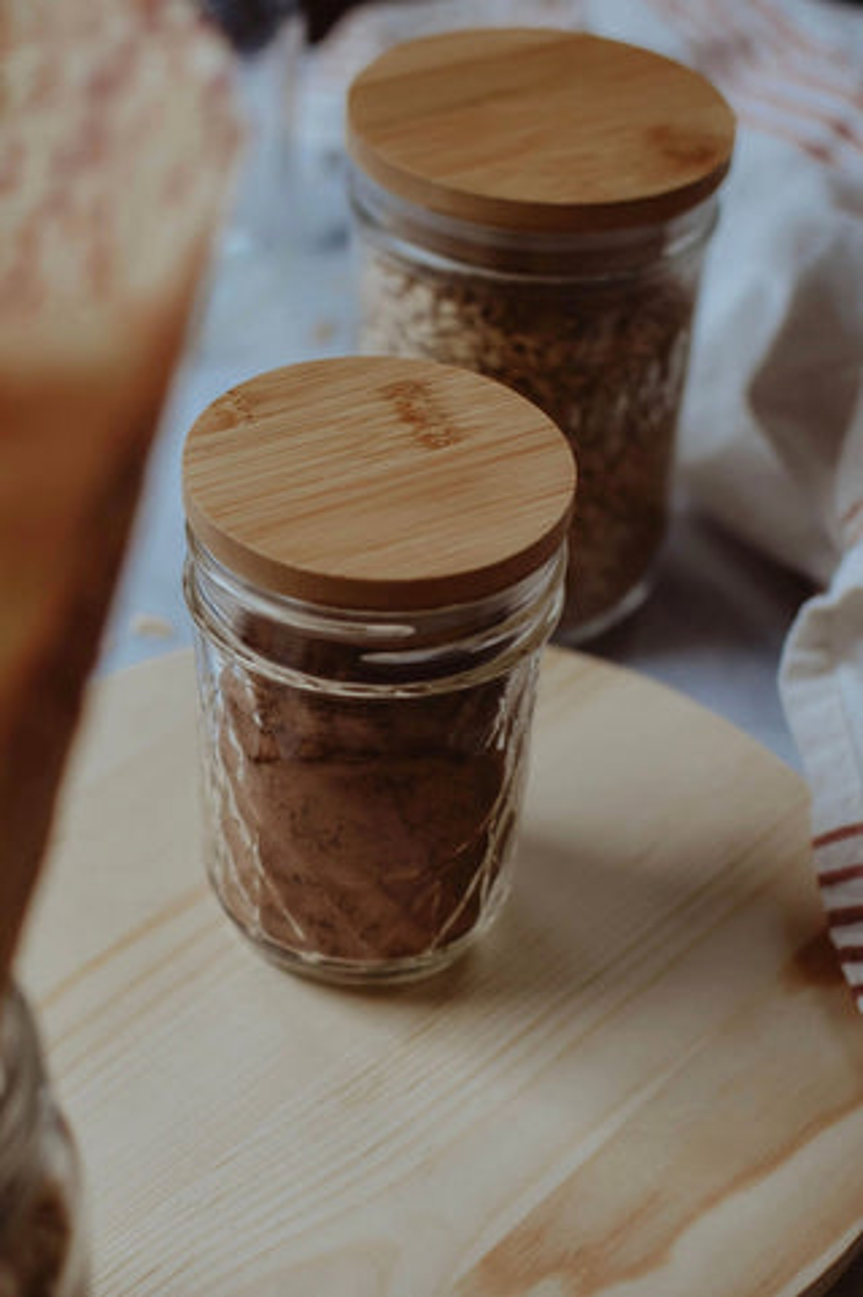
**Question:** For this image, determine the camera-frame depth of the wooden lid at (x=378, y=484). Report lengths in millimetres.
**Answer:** Approximately 475 millimetres.

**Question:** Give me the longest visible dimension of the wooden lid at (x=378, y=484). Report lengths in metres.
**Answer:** Looks like 0.073 metres.

